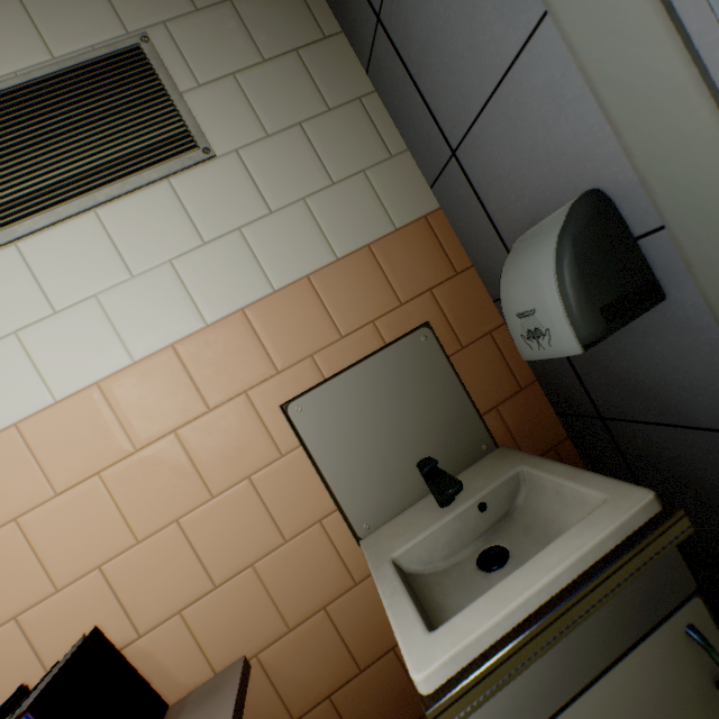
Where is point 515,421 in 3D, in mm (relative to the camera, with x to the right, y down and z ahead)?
(584, 234, 1350)

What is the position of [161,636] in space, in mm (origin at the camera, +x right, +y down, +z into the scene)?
(-611, 853, 1107)

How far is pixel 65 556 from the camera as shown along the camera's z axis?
1081 mm

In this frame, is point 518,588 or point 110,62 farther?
point 110,62

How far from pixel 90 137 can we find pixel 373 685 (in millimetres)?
2028

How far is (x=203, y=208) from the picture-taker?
1.22 metres

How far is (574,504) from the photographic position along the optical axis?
89cm

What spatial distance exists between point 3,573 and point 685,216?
1.91m

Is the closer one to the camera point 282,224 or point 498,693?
point 498,693

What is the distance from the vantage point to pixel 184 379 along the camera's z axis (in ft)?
3.84

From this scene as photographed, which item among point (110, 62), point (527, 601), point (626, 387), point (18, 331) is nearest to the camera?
point (527, 601)

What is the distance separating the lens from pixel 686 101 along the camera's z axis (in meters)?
0.58

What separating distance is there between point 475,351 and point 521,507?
550 millimetres

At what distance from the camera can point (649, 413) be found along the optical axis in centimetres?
99

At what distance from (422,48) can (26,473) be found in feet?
5.63

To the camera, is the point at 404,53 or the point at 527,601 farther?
the point at 404,53

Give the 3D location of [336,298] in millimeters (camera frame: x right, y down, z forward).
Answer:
(-81, -217, 1271)

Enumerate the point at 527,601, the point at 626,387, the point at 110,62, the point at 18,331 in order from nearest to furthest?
the point at 527,601 → the point at 626,387 → the point at 18,331 → the point at 110,62

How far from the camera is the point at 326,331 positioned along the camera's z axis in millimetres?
1258

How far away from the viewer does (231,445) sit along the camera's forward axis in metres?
1.18

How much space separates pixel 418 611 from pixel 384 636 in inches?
23.7

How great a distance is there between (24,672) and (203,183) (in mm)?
1581

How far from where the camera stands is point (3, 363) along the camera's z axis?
3.58ft
